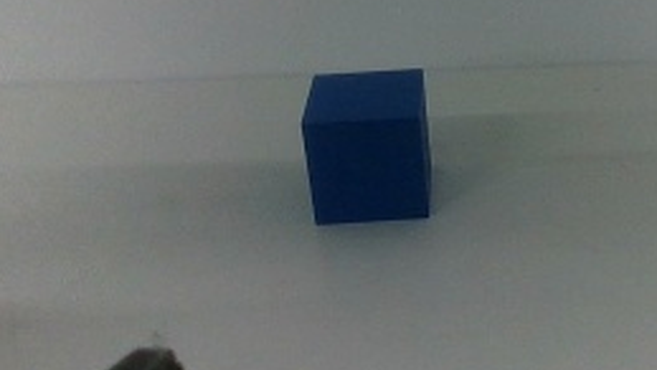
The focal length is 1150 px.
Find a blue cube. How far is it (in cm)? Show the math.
Position in the image: (366, 145)
Edges: (362, 74), (370, 221)
Span in pixels = sqrt((370 - 362)**2 + (221 - 74)**2) = 147 px
Real span ~ 6.6 cm
Distance from the camera = focal length * real span / span in pixels = 1150 * 6.6 / 147 = 51.6 cm
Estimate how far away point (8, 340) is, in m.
0.440
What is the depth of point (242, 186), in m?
0.545
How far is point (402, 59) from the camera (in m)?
0.669
